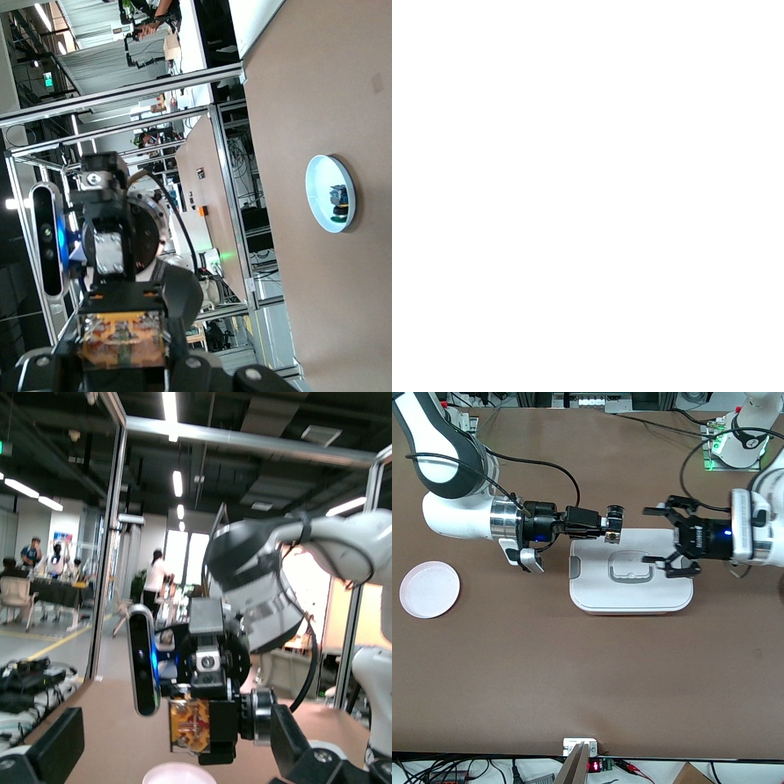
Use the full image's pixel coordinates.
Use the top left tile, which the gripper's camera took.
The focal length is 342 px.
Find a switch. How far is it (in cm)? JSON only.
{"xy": [124, 341], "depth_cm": 12.5}
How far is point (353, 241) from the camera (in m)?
0.751
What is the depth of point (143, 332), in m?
0.126
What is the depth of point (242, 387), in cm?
10.4
